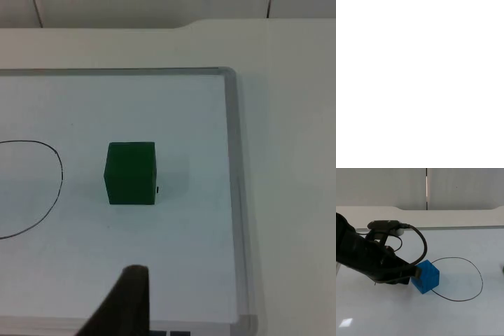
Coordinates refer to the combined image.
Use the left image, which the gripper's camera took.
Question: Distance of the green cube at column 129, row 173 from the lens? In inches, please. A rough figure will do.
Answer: 17

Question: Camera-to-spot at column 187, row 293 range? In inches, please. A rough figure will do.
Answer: 15

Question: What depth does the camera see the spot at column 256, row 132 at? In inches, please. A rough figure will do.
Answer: 21

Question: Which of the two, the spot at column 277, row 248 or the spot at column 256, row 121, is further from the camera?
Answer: spot at column 256, row 121

